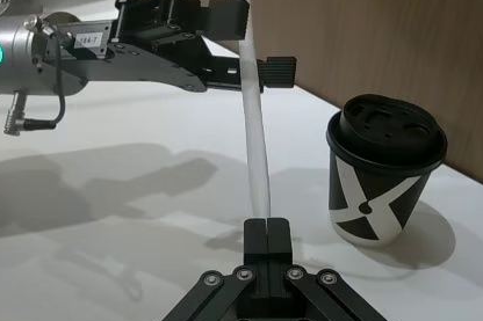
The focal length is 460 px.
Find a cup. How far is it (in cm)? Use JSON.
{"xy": [388, 145], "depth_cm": 32.2}
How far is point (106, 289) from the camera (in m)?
0.345
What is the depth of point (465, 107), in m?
0.448
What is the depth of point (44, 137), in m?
0.512
